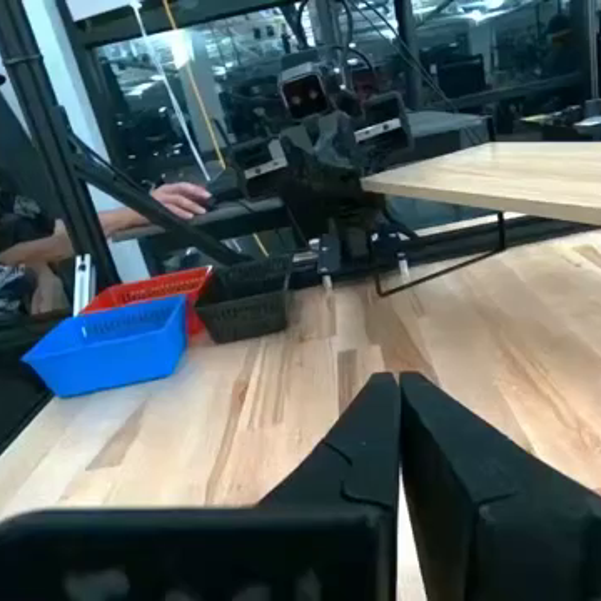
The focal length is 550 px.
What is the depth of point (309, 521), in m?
0.035
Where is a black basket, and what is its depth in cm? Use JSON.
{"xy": [241, 306], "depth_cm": 61.6}
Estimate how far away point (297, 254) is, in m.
0.880
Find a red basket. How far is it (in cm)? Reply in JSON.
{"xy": [129, 291], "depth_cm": 73.2}
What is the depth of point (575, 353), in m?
0.466
